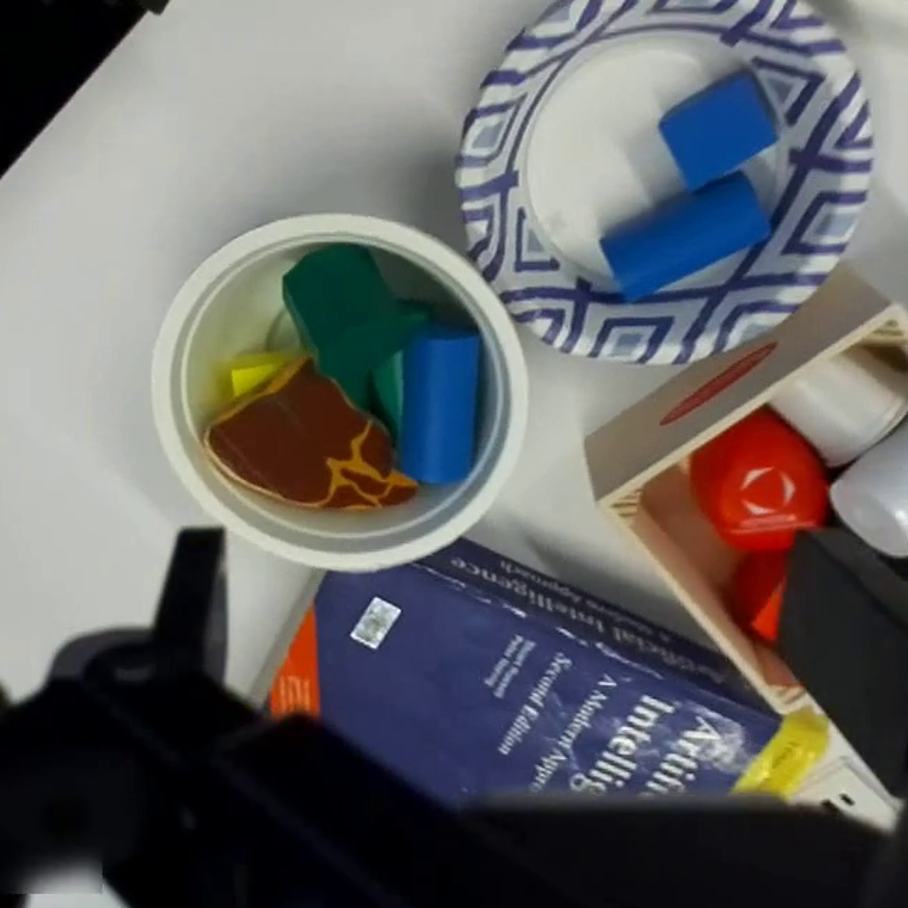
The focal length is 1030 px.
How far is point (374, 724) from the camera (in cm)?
51.2
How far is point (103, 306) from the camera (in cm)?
48.7
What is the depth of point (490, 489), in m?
0.440
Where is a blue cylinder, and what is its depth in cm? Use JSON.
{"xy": [442, 404], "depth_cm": 43.6}
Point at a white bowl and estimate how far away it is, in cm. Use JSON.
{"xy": [171, 425], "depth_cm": 44.2}
